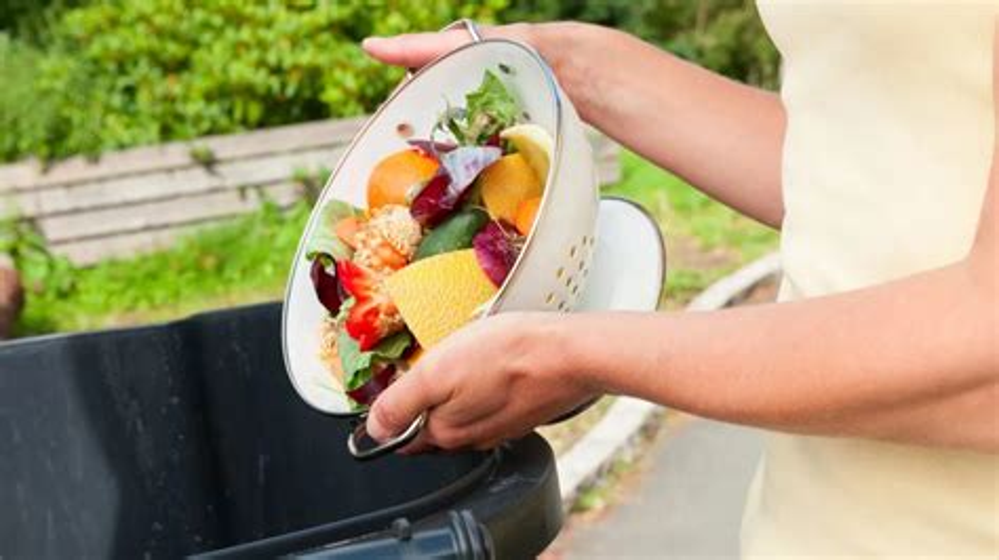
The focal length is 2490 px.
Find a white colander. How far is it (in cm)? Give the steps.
Pixel: (544, 245)
Edges: (291, 380), (565, 97)
Span in the image = √((565 − 291)² + (380 − 97)²) = 394 px
Real span ≈ 27.5 cm
Distance from the camera = focal length × real span ÷ span in the image = 2490 × 27.5 ÷ 394 = 173.8 cm
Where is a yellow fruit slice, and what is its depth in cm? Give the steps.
Pixel: (439, 293)
Edges: (403, 314), (481, 270)
Span in the image = √((481 − 403)² + (314 − 270)²) = 90 px
Real span ≈ 6.0 cm
Distance from the camera = focal length × real span ÷ span in the image = 2490 × 6.0 ÷ 90 = 166.0 cm
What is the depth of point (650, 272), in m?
1.781
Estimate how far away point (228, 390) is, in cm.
204.0
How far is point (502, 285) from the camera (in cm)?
164.8
